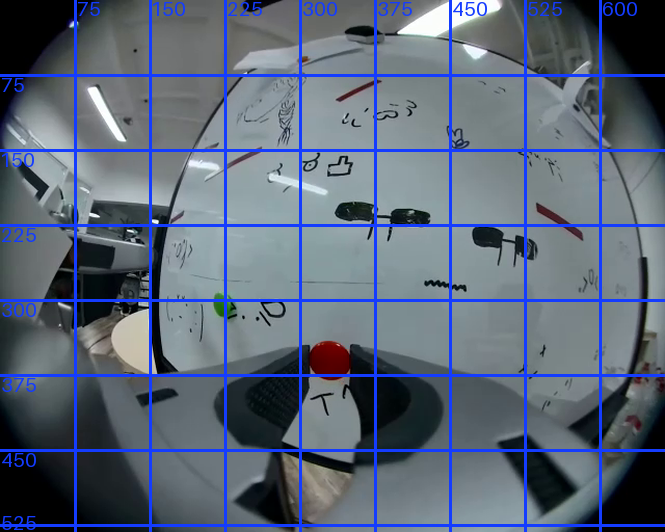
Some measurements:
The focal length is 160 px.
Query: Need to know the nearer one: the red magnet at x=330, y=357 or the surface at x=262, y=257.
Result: The red magnet at x=330, y=357
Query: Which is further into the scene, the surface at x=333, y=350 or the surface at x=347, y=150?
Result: The surface at x=347, y=150
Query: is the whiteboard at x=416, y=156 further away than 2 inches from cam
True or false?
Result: True
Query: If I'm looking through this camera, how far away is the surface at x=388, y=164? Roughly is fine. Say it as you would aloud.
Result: Five inches
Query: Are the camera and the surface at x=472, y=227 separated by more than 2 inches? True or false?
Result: True
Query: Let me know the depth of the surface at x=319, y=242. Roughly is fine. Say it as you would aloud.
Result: Five inches
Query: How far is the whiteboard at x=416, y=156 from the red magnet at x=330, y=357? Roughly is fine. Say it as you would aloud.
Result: Seven inches
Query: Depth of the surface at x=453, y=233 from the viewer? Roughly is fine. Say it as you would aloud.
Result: Four inches
